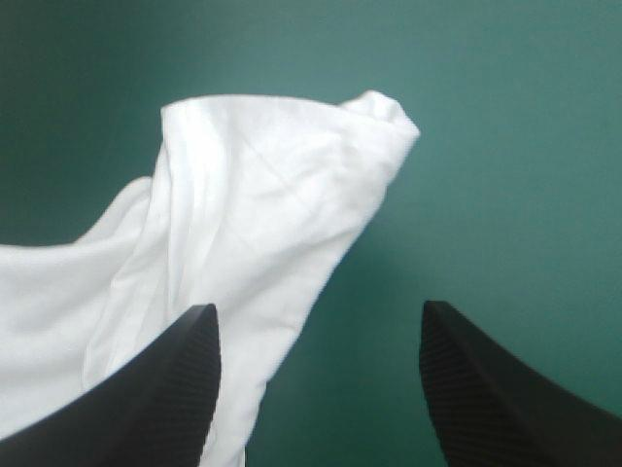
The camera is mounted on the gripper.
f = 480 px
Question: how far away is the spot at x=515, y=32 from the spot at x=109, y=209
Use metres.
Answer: Around 0.200 metres, point to point.

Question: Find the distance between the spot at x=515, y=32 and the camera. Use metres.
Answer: I'd estimate 0.219 metres.

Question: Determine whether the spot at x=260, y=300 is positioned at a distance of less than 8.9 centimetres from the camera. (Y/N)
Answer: N

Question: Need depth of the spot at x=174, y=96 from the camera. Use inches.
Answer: It's about 8.8 inches away.

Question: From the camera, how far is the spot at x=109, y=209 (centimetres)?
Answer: That's 21.9 centimetres.

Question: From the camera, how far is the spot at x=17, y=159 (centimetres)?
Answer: 22.4 centimetres.

